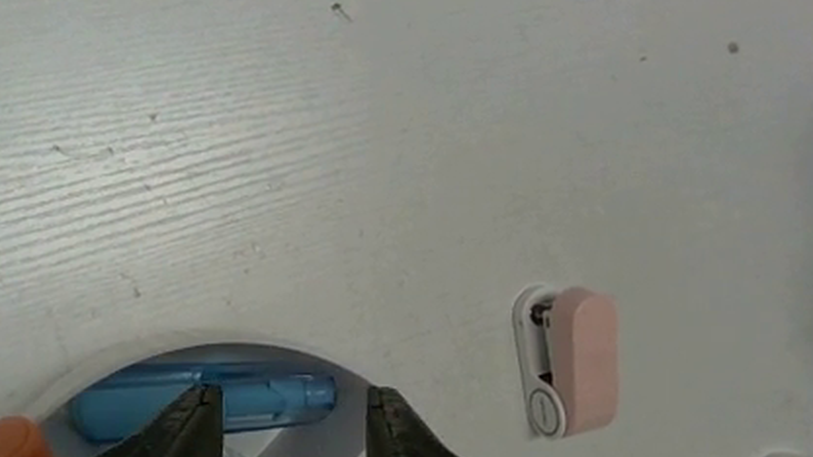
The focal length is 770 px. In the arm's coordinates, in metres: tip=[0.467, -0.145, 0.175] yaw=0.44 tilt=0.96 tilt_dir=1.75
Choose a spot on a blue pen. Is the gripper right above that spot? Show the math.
Blue pen: at (266, 397)
Spot straight below the gripper: (174, 370)
Gap right in the image ≈ 0.021 m
Gap up in the image ≈ -0.007 m
Image right, in the arm's axes = (cos(yaw), sin(yaw)) = (cos(0.44), sin(0.44)) = (0.905, 0.426)
Image up, in the arm's axes = (-sin(yaw), cos(yaw)) = (-0.426, 0.905)
Move = gap right × image right + gap up × image up = 0.021 × (0.905, 0.426) + (-0.007) × (-0.426, 0.905) = (0.022, 0.003) m
New position = tip + move = (0.467, -0.145) + (0.022, 0.003) = (0.489, -0.142) m
Length of the move = √(0.022² + 0.003²) = 0.022 m
Lined up (within 0.02 m)? 0.022 ≥ 0.02, so no
